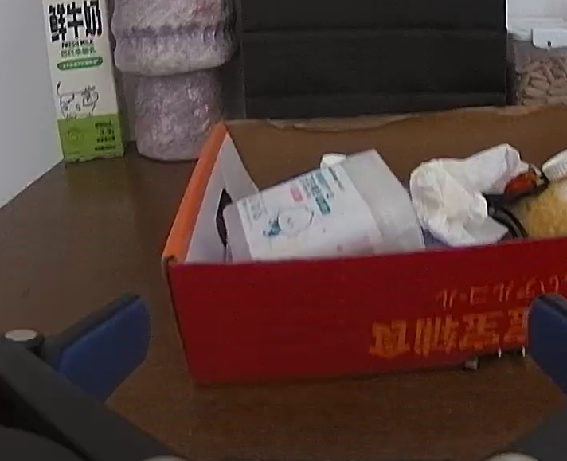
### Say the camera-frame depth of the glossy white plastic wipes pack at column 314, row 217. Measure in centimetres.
Somewhere near 26.7 centimetres.

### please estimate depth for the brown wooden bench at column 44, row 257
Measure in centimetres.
It's about 42.9 centimetres away.

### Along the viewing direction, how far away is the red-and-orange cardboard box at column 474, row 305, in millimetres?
Close to 261 millimetres.

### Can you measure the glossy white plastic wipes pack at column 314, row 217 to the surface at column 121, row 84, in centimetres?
I get 43.3 centimetres.

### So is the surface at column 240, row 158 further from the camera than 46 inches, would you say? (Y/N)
N.

